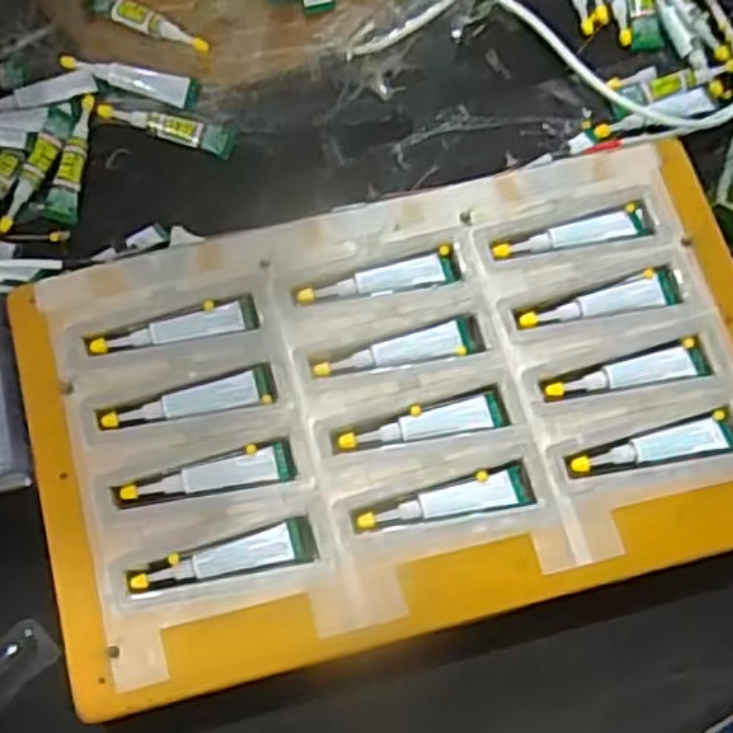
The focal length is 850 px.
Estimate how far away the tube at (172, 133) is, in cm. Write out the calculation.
Edges: (97, 104), (231, 144)
True size ≈ 8.5 cm
Size in the image = √((231 − 97)² + (144 − 104)²) = 140 px
Depth = focal length × true size / size in the image = 850 × 8.5 / 140 = 51.6 cm
